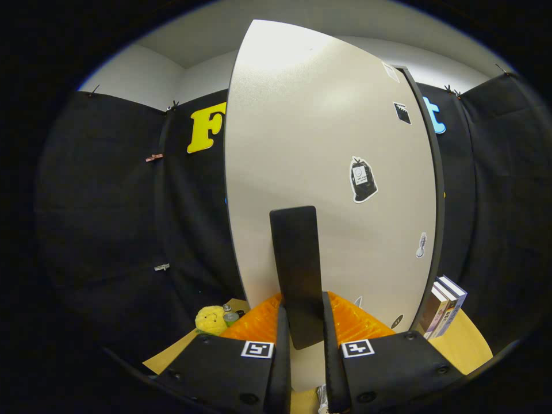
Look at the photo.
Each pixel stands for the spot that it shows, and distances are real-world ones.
distance between the point at (171, 154) and the point at (205, 181):
0.32 m
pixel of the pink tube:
not in this picture
